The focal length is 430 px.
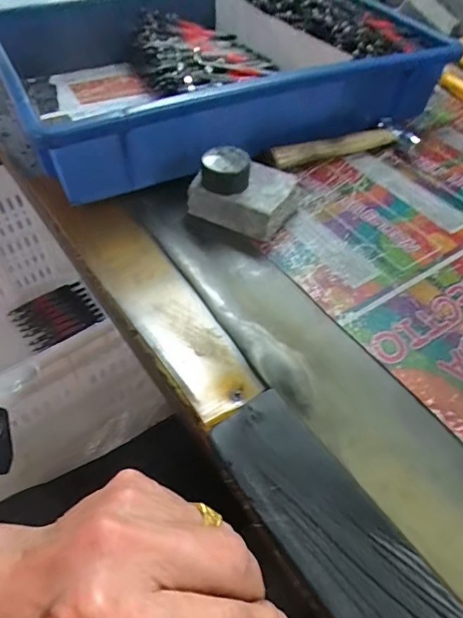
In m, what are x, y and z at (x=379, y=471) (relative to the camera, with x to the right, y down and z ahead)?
(0.080, 0.088, 0.231)

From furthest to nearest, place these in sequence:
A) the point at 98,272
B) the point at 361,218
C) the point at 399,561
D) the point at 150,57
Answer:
the point at 150,57, the point at 361,218, the point at 98,272, the point at 399,561

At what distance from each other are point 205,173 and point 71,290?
0.518 m

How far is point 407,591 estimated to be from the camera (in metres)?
0.191

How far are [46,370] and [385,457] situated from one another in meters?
0.320

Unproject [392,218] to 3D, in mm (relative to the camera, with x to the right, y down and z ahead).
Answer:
(138, -77, 367)

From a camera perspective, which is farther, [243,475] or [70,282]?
[70,282]

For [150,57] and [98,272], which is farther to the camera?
[150,57]

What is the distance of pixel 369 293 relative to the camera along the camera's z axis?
0.313m

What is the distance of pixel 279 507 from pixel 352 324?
134 millimetres

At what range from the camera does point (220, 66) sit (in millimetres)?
442

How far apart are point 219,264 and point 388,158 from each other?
0.225 metres

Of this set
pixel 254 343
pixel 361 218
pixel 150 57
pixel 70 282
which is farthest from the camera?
pixel 70 282

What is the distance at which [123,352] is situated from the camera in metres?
0.488

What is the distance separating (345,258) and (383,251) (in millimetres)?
34

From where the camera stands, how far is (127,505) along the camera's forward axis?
155mm

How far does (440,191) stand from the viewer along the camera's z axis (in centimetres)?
39.1

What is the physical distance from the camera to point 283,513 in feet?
0.686

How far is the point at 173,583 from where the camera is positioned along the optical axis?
14.1 cm

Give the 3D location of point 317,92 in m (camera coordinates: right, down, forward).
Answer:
(0.077, -0.194, 0.385)

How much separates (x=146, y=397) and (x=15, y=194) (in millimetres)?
340

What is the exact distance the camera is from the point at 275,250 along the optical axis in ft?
1.107

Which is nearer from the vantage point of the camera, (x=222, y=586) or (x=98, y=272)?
(x=222, y=586)
